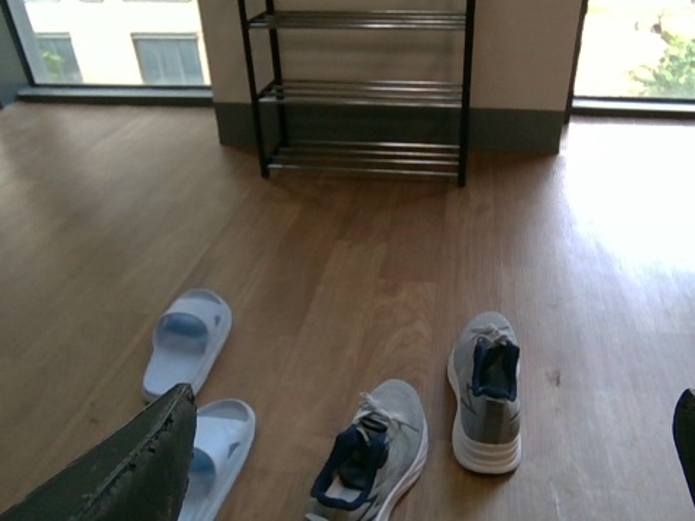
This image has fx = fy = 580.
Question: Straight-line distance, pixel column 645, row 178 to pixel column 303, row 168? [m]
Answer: 0.85

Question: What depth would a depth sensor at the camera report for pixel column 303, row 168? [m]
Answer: 1.50

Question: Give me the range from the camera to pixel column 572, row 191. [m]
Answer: 1.33

